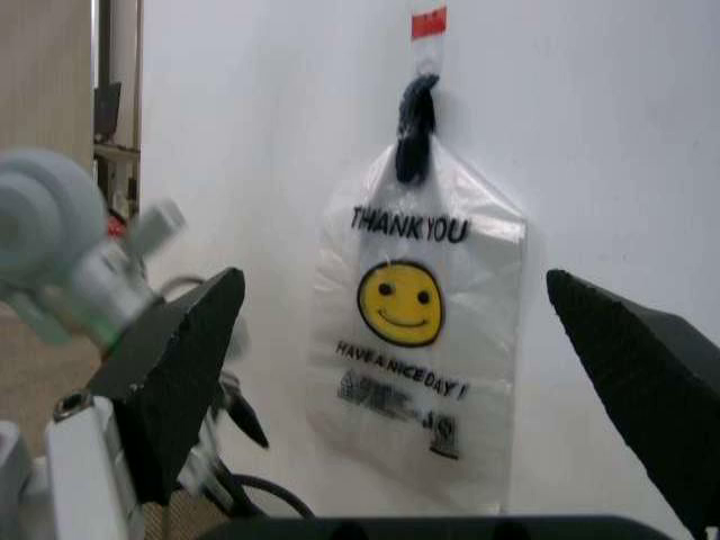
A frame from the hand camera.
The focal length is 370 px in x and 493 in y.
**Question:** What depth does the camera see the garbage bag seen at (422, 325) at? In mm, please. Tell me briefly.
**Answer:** Estimated at 481 millimetres.

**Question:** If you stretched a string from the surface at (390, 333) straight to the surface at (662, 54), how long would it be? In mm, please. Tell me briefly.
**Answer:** Around 368 millimetres, point to point.

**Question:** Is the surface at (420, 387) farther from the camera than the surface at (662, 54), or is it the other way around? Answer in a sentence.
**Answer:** The surface at (420, 387) is deeper.

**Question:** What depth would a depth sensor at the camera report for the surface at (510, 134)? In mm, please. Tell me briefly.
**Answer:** Maybe 434 millimetres.

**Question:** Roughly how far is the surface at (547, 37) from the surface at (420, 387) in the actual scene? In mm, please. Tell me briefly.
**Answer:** Straight line: 348 millimetres.

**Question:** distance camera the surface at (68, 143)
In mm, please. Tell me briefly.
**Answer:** Roughly 1704 millimetres.

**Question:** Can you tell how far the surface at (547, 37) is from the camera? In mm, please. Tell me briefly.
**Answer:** Around 410 millimetres.

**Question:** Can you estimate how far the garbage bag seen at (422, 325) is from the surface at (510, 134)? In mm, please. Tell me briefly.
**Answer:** approx 206 millimetres

